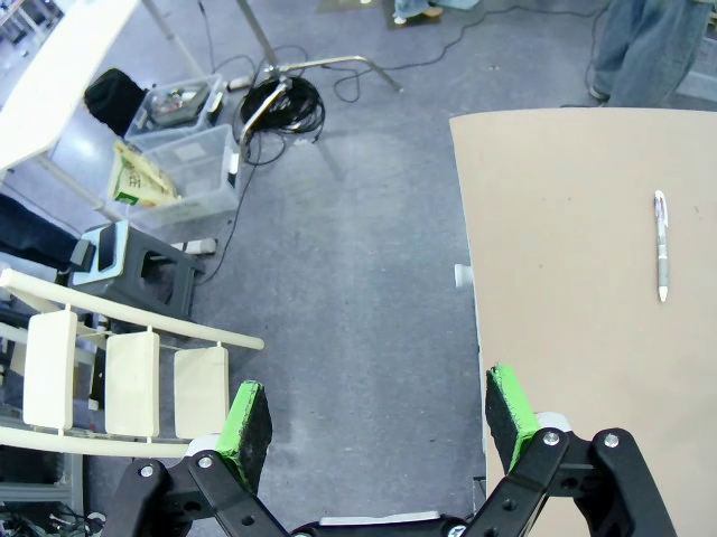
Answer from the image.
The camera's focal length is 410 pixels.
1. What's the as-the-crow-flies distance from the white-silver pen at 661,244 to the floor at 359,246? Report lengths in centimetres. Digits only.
113.9
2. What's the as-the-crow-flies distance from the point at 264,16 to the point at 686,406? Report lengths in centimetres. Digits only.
275.5
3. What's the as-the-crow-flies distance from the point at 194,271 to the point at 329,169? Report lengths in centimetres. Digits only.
70.1
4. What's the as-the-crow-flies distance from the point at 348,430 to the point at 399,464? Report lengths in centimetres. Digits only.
19.9
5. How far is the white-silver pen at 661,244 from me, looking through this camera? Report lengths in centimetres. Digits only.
38.0
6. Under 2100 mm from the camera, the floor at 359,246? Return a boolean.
true
